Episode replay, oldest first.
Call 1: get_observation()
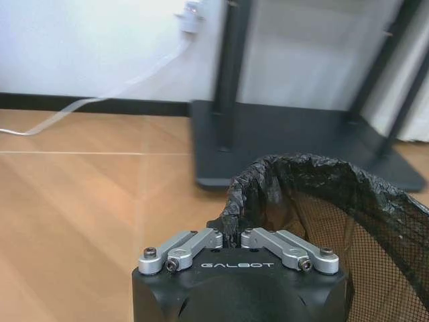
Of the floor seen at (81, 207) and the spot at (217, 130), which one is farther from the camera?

spot at (217, 130)

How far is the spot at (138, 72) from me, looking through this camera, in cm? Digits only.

89.3

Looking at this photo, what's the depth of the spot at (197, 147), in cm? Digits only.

74.7

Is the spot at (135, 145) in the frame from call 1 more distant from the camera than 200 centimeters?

No

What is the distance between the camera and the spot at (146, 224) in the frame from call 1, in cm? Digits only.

63.3

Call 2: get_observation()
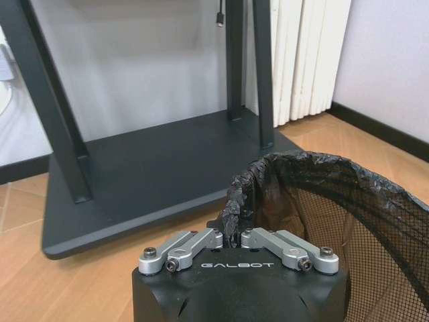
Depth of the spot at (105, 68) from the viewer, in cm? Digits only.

80.3

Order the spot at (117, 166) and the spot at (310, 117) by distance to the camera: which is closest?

spot at (117, 166)

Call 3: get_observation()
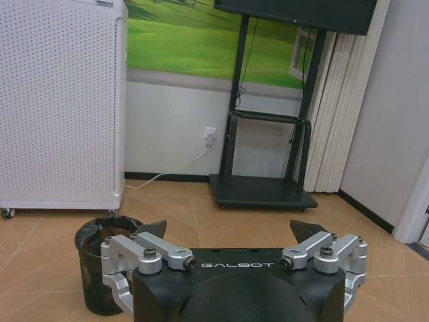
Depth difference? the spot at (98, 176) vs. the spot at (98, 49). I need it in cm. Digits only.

19.5

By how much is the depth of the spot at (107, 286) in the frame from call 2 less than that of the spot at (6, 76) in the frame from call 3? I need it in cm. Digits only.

54.8

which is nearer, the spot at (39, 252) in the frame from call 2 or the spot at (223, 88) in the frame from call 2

spot at (39, 252) in the frame from call 2

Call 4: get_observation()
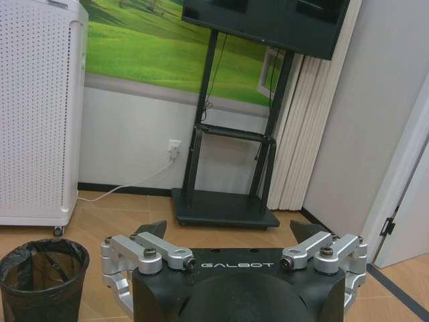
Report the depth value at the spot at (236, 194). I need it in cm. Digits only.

204.4

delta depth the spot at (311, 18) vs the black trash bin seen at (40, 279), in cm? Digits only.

68.1

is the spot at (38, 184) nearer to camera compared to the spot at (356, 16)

Yes

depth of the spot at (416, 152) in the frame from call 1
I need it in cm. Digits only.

107.7

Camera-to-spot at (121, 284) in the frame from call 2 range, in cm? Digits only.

55.2

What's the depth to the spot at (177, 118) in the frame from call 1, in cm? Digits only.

101.1

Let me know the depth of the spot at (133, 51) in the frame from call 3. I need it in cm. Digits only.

164.4

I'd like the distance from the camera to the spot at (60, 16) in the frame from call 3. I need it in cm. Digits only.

106.3

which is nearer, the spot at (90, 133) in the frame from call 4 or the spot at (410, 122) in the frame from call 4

spot at (410, 122) in the frame from call 4

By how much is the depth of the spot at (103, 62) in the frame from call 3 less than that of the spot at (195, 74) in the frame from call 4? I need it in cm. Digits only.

57.6

